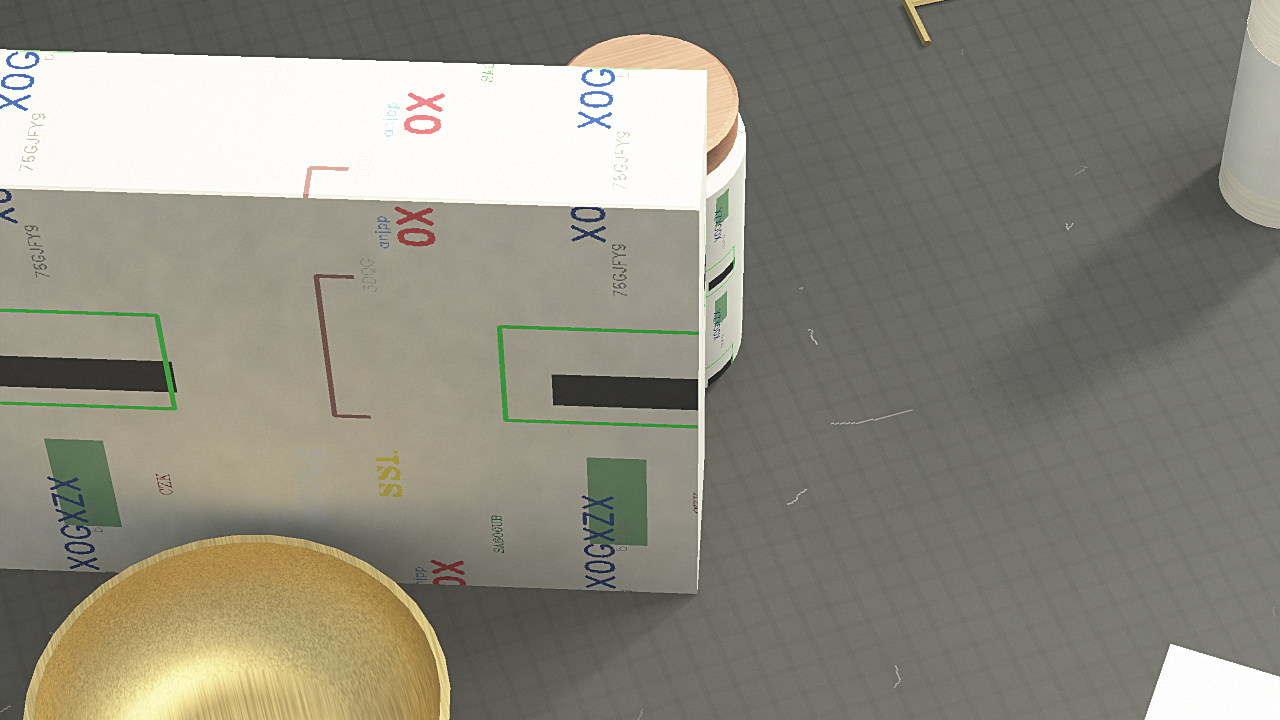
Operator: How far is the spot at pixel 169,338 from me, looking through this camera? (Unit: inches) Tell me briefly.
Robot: Roughly 39 in.
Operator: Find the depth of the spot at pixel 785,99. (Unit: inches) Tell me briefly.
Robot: Estimated at 48 in.
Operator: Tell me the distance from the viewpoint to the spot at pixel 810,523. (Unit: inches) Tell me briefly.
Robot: Somewhere near 43 in.
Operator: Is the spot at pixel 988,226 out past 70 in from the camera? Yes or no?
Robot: No.
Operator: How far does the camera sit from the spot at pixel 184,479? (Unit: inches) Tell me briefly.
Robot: That's 41 in.
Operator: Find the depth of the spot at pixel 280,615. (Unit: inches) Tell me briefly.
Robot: 42 in from the camera.
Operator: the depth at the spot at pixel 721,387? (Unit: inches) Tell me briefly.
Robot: 45 in, roughly.
